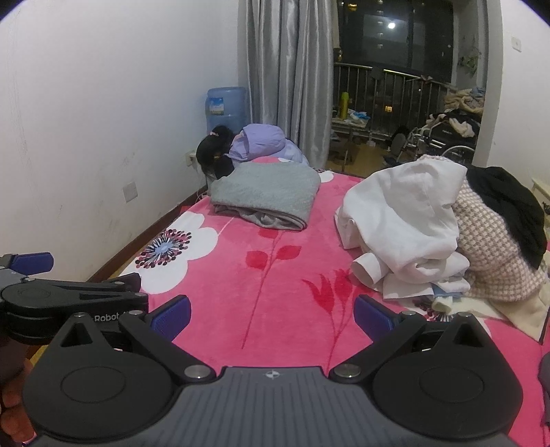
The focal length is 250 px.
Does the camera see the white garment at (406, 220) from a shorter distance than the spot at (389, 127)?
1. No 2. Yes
2. Yes
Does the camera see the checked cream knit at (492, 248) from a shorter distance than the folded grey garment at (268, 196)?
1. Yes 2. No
1. Yes
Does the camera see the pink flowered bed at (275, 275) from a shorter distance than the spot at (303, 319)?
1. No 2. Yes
1. No
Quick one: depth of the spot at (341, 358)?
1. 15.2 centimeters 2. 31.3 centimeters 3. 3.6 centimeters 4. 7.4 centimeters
2. 31.3 centimeters
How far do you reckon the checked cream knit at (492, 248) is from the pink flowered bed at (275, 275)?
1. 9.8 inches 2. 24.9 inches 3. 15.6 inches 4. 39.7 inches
3. 15.6 inches
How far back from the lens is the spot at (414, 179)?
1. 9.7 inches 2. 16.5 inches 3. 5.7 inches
2. 16.5 inches
